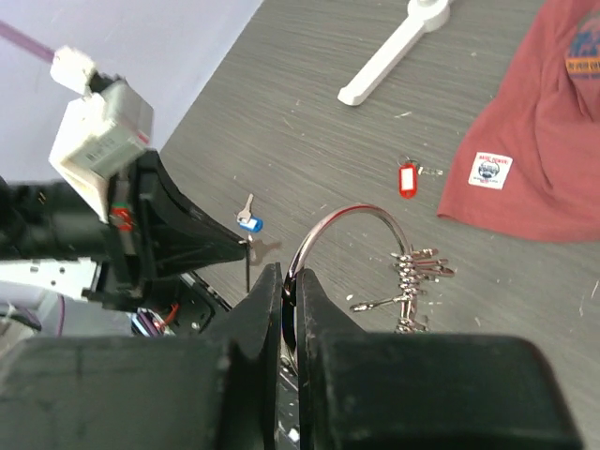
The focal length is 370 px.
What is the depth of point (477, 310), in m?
0.404
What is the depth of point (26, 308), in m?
0.757
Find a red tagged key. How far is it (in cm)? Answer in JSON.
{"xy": [407, 173], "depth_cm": 48.8}
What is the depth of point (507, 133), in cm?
44.1
